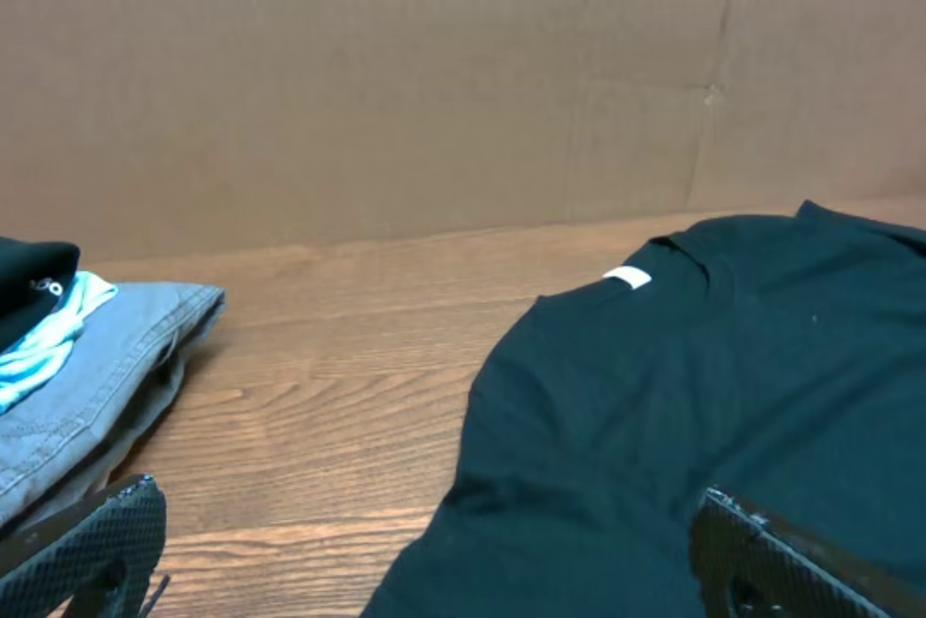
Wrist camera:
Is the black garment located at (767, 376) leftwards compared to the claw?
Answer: Nope.
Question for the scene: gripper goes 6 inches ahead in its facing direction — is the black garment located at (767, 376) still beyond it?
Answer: Yep.
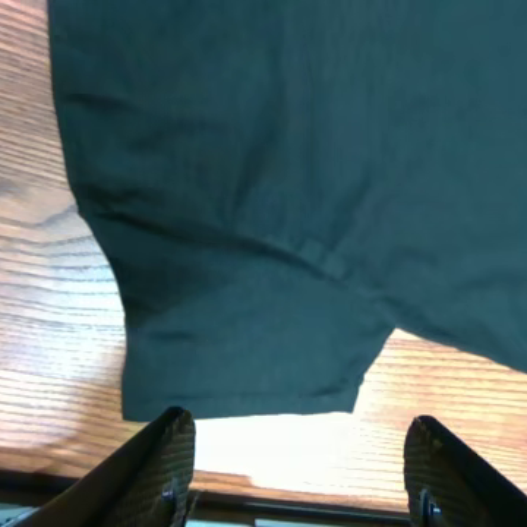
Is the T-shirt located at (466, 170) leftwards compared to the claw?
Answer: Nope.
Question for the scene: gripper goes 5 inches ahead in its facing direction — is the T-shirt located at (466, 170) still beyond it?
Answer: Yep.
